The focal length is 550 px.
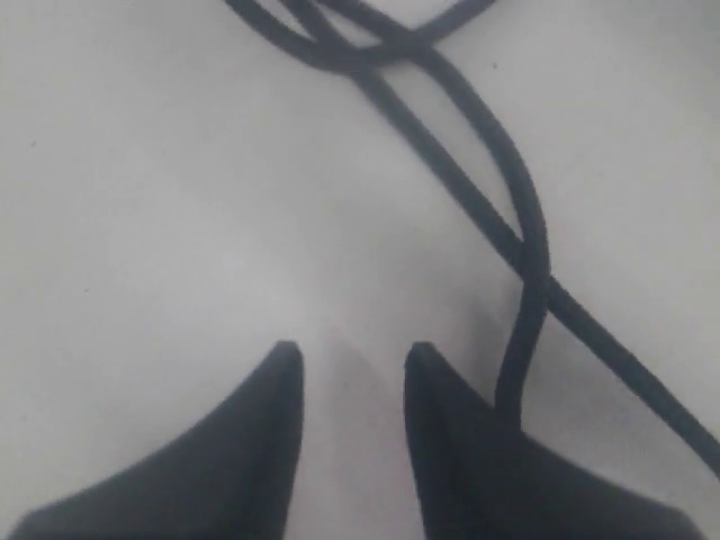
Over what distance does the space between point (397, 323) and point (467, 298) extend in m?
0.021

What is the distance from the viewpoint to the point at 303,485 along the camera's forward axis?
154 mm

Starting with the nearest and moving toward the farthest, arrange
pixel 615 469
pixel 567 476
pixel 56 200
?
pixel 567 476 < pixel 615 469 < pixel 56 200

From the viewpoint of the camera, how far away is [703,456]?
5.62 inches

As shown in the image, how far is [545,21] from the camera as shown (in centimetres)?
16.7

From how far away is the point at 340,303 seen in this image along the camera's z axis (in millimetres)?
160

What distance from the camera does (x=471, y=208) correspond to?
0.523ft

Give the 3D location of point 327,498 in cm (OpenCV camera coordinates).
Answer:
(-0.8, 6.9, 15.2)

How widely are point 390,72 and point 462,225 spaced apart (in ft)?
0.171

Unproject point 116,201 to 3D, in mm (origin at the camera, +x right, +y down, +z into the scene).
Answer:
(-74, -13, 172)

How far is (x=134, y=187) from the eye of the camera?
172 millimetres

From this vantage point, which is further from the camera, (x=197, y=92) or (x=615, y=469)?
(x=197, y=92)

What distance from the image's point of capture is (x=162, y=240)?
0.169 metres

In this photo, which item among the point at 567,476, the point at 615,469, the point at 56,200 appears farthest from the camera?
the point at 56,200

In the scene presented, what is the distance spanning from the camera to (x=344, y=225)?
164 mm

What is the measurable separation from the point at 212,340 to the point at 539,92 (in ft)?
0.395

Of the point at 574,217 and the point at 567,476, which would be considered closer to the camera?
the point at 567,476

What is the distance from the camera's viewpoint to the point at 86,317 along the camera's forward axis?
167mm

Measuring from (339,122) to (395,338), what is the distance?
67 mm

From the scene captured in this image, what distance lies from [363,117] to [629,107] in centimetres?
7.6

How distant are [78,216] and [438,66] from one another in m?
0.119

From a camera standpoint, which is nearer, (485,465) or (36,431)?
(485,465)

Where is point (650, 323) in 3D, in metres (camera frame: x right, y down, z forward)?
(0.079, 0.021, 0.151)
